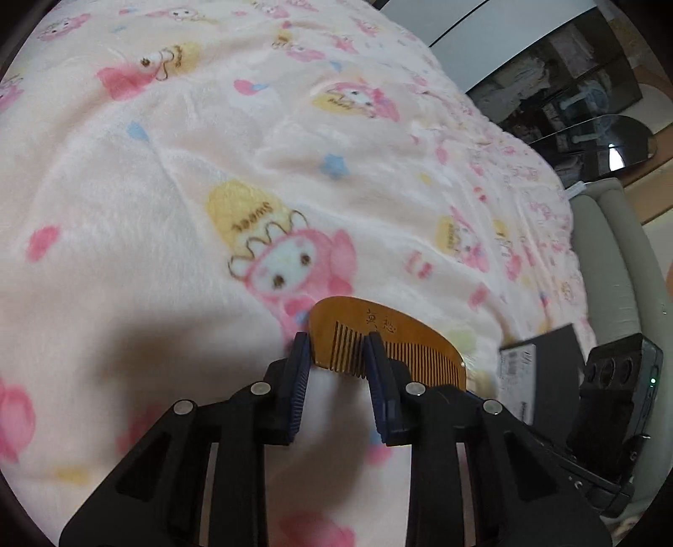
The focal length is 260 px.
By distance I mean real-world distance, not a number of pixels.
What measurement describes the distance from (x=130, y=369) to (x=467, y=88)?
6.133ft

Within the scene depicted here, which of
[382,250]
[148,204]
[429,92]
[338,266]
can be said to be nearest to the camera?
[148,204]

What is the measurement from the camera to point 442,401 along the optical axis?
0.226 ft

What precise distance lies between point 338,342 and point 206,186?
0.327 feet

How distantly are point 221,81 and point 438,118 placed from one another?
34.8 centimetres

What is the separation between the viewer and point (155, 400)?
0.071 meters

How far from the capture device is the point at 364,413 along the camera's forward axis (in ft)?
0.410

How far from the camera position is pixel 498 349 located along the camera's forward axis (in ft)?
0.782

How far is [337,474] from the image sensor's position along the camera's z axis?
0.103 m

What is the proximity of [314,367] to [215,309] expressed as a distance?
0.054 meters

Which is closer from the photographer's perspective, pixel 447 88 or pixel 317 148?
pixel 317 148

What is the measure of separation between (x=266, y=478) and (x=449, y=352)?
132 millimetres

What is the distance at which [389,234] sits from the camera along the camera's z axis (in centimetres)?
18.2

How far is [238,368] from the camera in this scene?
0.316 ft

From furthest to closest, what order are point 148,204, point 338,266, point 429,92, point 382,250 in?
point 429,92, point 382,250, point 338,266, point 148,204

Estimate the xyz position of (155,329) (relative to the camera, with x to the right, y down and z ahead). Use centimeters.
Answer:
(-6.6, 2.0, 7.7)

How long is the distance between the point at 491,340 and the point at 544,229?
0.614 metres

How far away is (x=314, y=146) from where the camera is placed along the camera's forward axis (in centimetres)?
16.3

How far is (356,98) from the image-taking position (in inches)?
7.96

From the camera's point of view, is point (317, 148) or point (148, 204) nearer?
point (148, 204)

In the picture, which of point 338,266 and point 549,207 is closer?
point 338,266

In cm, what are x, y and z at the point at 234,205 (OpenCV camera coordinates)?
(-4.9, -3.4, 11.7)

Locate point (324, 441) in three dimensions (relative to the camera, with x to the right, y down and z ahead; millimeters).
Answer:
(-5, 81, 107)
